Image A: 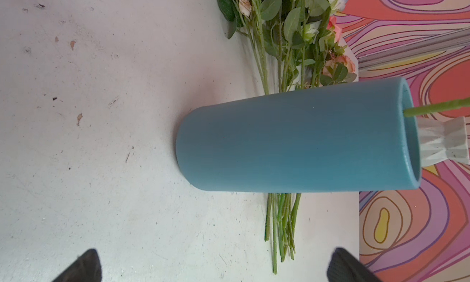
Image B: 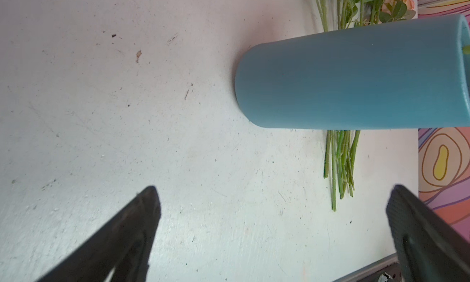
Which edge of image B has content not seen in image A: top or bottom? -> bottom
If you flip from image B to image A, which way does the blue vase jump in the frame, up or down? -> down
